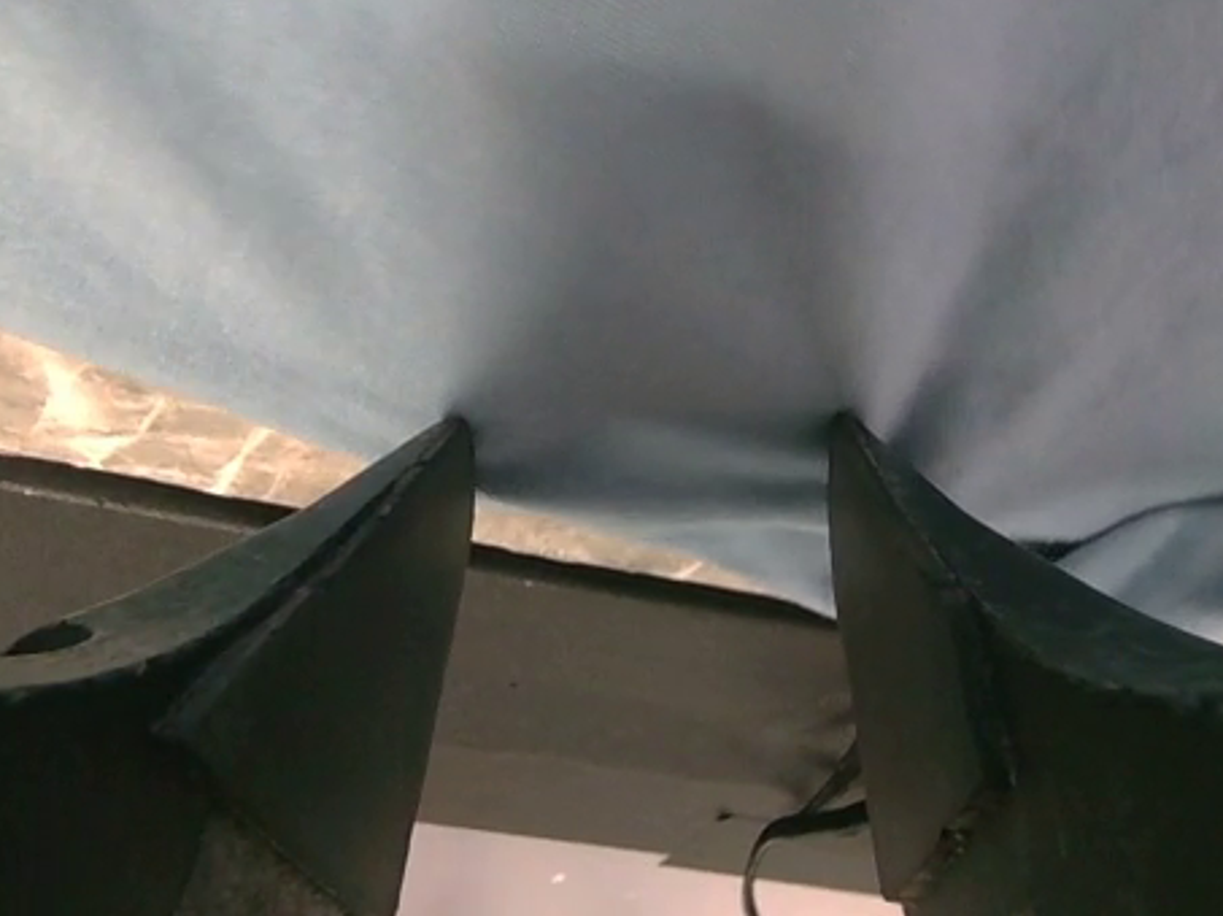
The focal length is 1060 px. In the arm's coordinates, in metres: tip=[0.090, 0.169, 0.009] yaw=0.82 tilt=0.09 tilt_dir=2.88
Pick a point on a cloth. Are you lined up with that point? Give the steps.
Cloth: at (643, 71)
Where the gripper would land: (649, 446)
Offset right in the picture ≈ 0.001 m
Offset up in the picture ≈ 0.059 m
Picture right, in the arm's axes = (cos(yaw), sin(yaw)) = (cos(0.82), sin(0.82)) = (0.682, 0.731)
Picture up, in the arm's axes = (-sin(yaw), cos(yaw)) = (-0.731, 0.682)
Move = offset right × picture right + offset up × picture up = 0.001 × (0.682, 0.731) + 0.059 × (-0.731, 0.682) = (-0.042, 0.041) m
New position = tip + move = (0.090, 0.169) + (-0.042, 0.041) = (0.048, 0.210) m
Distance to move = √((-0.042)² + 0.041²) = 0.059 m
Lined up (within 0.02 m)? 0.059 ≥ 0.02, so no
